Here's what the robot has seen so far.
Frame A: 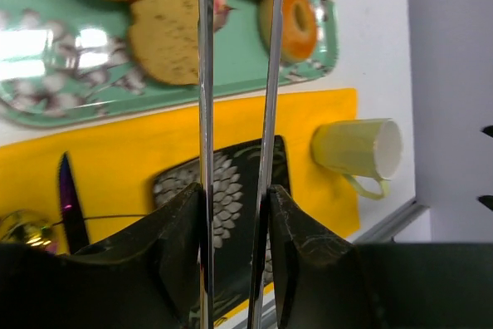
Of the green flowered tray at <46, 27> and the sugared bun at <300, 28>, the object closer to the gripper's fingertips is the green flowered tray.
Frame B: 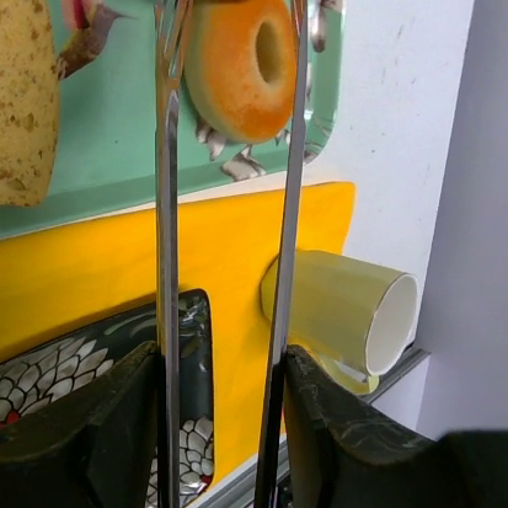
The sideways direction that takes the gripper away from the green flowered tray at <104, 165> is right.
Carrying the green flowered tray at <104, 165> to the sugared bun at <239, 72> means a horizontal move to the right in the frame.
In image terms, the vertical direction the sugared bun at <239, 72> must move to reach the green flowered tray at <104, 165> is down.
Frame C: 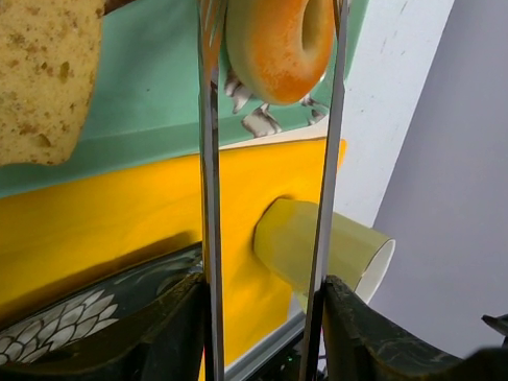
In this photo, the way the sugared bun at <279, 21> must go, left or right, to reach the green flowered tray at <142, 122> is left.
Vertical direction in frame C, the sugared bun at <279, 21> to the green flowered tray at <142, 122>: down.
